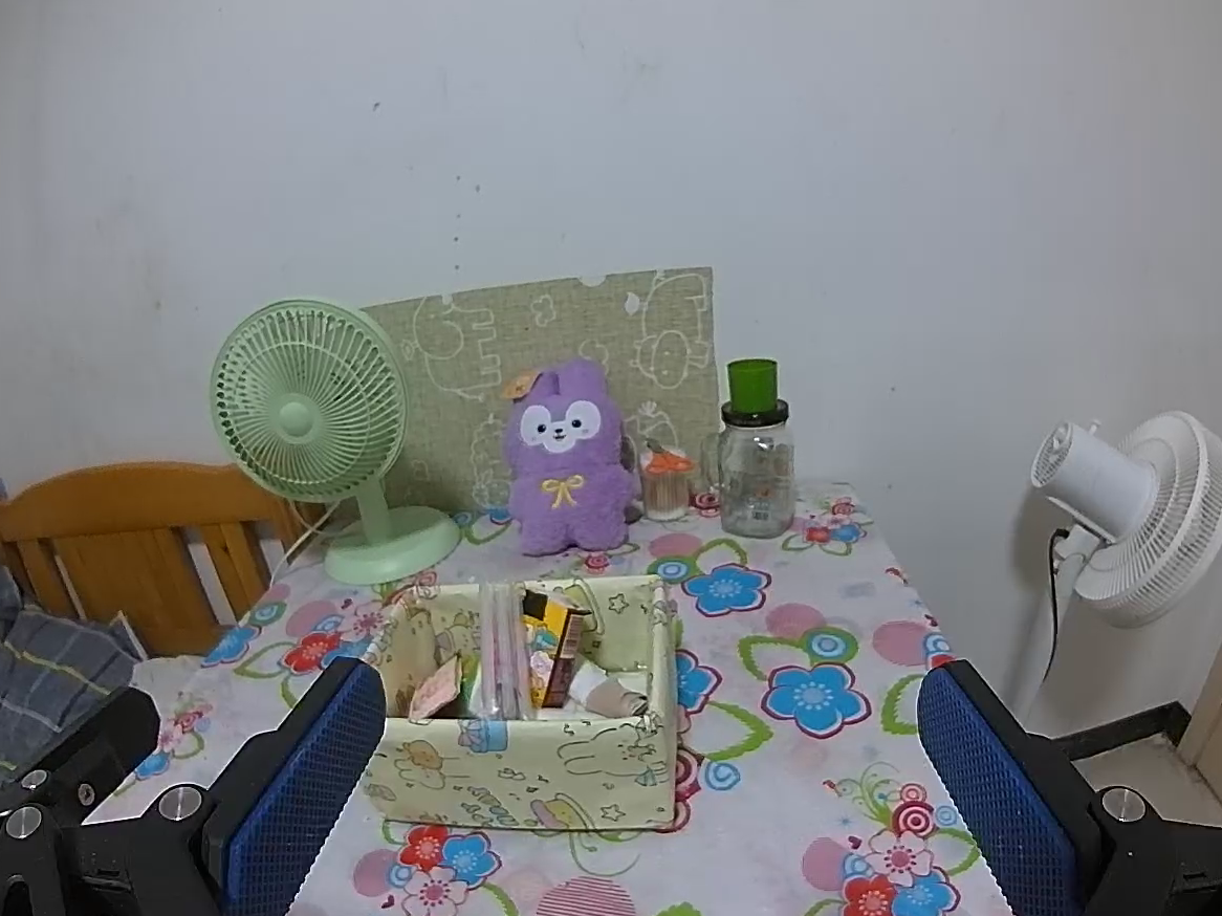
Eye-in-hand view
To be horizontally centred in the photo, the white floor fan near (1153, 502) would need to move left.
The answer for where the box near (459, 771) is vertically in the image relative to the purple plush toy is down.
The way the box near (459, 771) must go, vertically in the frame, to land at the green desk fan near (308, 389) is up.
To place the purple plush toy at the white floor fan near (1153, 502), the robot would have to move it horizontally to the right in the image.
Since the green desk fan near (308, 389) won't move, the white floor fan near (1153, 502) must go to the left in the image to meet it.
